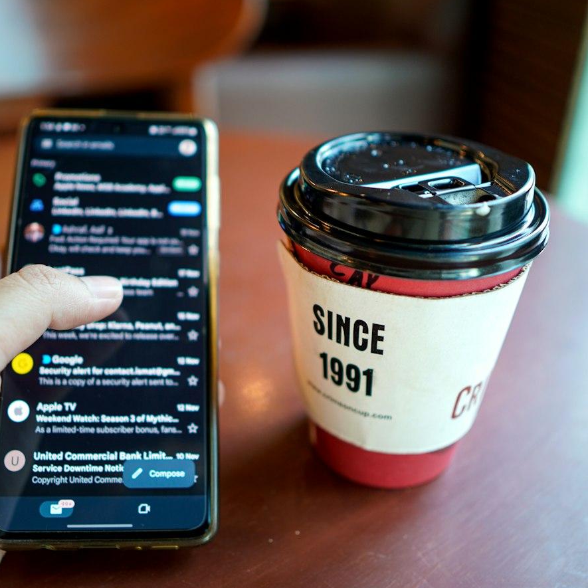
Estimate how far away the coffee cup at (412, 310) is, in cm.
32.8
